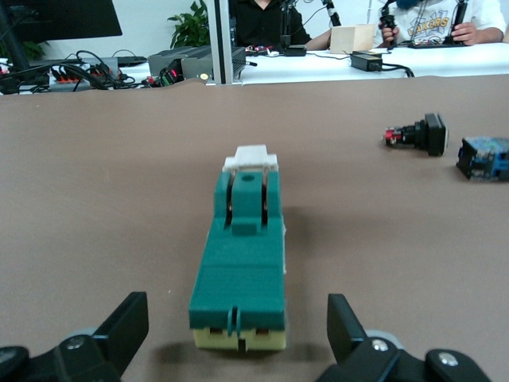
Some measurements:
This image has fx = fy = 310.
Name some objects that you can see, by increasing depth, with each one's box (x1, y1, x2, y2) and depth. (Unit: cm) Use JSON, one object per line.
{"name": "blue electronic component", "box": [189, 146, 286, 350], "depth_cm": 13.7}
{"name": "blue electronic component", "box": [457, 137, 509, 181], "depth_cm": 27.2}
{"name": "black power adapter", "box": [351, 52, 383, 72], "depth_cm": 86.4}
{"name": "black computer monitor", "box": [0, 0, 122, 71], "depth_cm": 87.1}
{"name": "black power adapter", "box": [283, 45, 307, 57], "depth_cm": 116.6}

